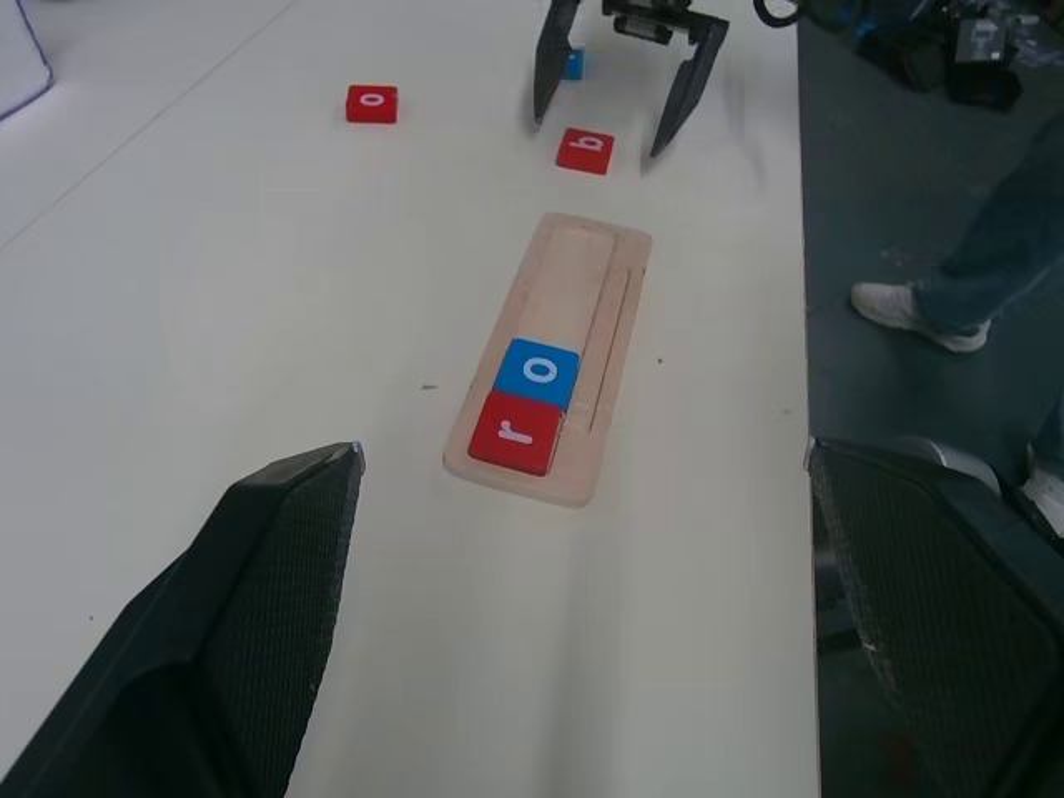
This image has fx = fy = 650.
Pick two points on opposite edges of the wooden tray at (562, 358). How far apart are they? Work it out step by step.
Real span: about 6.3 cm
Edges: (489, 340), (620, 373)
Span in pixels = sqrt((620 - 489)^2 + (373 - 340)^2) = 135 px
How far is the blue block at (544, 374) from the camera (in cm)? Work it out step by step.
Real span: about 3.3 cm
Edges: (504, 362), (574, 383)
Span in pixels = sqrt((574 - 504)^2 + (383 - 362)^2) = 73 px
Depth = focal length * real span / span in pixels = 650 * 3.3 / 73 = 29.4 cm
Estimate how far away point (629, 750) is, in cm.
20.6
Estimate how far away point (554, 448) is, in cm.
27.2
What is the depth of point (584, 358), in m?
0.305
